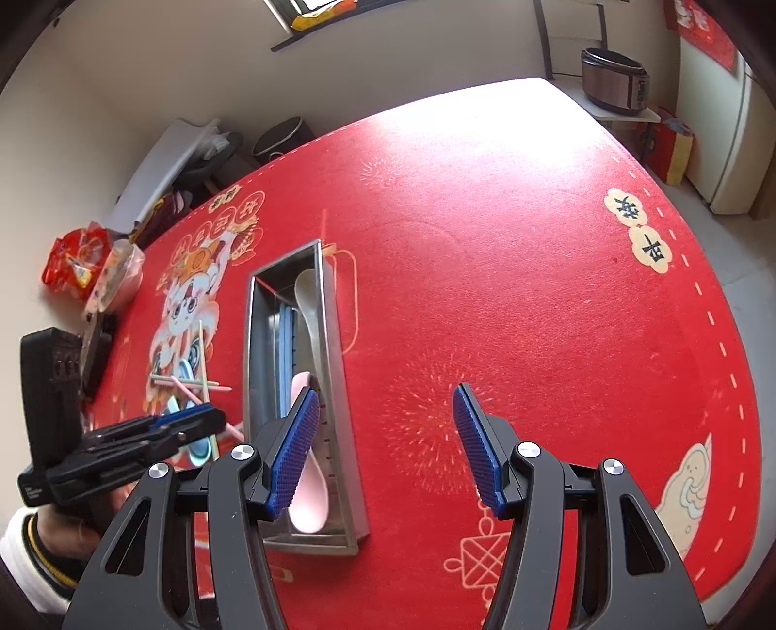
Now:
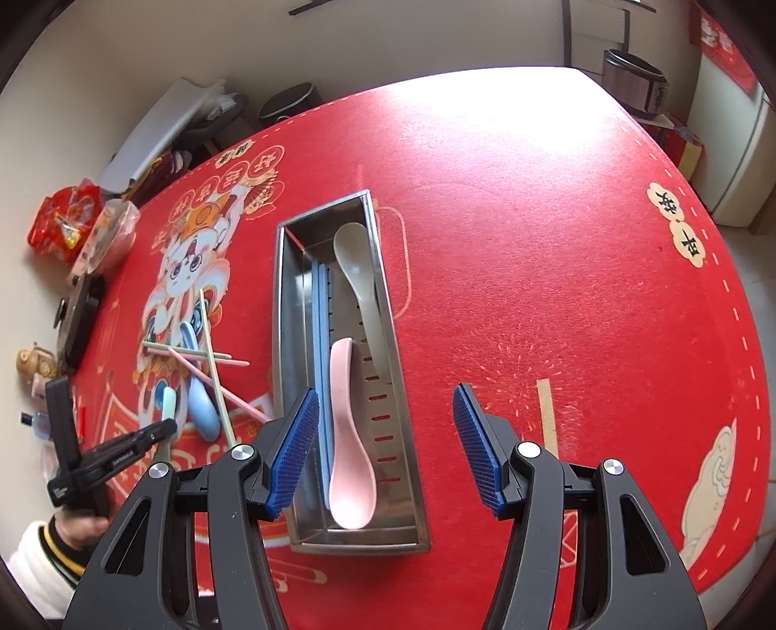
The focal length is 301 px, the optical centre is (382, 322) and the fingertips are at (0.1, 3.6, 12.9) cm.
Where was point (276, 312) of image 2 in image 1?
[246, 351]
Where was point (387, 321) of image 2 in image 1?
[331, 357]
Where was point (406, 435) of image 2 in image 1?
[347, 456]
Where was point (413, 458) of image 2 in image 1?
[356, 475]
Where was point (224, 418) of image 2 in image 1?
[213, 439]
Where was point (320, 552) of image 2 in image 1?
[288, 551]
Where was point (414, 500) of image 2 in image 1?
[355, 513]
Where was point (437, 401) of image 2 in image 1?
[376, 427]
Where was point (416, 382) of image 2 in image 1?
[359, 409]
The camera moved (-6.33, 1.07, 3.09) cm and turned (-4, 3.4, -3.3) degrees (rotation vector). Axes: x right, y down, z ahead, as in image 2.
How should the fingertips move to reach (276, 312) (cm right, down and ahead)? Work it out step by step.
Same point in image 1: (246, 351)
Lens distortion: too large to triangulate
Depth ≈ 23.2 cm
Right of the camera ≈ -8.5 cm
Down from the camera ≈ -0.8 cm
Offset = (right, down, depth) − fingertips = (-8.5, -0.8, 23.2) − (0.1, 3.6, 12.9) = (-8.6, -4.4, 10.3) cm
If I closed now, would that point be between the fingertips? no
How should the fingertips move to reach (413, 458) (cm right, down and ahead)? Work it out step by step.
Same point in image 1: (356, 475)
Lens distortion: too large to triangulate
Depth ≈ 16.3 cm
Right of the camera ≈ 1.8 cm
Down from the camera ≈ 8.0 cm
Offset = (right, down, depth) − fingertips = (1.8, 8.0, 16.3) − (0.1, 3.6, 12.9) = (1.7, 4.4, 3.4) cm
If I closed now, would that point be between the fingertips? no
